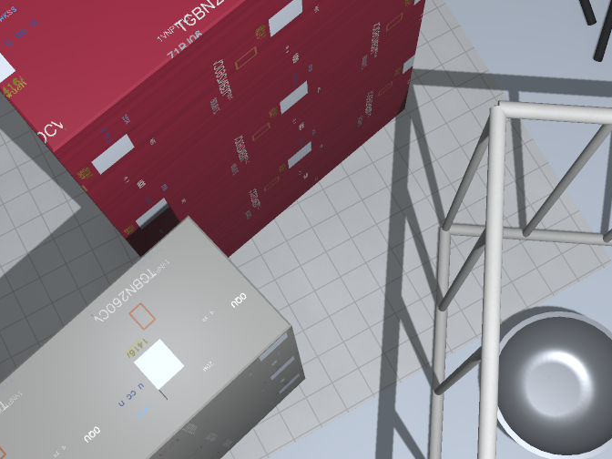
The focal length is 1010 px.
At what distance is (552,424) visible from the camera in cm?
58.1

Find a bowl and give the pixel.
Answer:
[565,386]

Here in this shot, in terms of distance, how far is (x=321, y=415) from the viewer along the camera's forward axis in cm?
59.0

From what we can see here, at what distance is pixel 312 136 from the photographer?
0.538 m

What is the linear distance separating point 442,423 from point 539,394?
60 mm

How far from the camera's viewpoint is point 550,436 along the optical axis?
57.5 centimetres

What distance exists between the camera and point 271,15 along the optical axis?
377mm

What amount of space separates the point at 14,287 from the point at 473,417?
0.285 m

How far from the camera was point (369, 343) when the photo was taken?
0.599m

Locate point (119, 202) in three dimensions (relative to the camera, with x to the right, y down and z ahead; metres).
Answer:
(-0.077, -0.011, 0.416)

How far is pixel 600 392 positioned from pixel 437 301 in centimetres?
10.7

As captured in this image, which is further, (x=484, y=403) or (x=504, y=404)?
(x=504, y=404)

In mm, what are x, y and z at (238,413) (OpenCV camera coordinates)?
(-32, 88, 482)

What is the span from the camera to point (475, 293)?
605 mm

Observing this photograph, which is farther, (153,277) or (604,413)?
(604,413)

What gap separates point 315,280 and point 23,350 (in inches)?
7.04

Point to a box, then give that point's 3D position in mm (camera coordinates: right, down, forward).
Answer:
(197, 97), at (-42, -50, 388)

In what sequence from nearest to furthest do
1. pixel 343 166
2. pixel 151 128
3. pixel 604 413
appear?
pixel 151 128 < pixel 604 413 < pixel 343 166

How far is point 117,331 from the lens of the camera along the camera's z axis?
15.65 inches
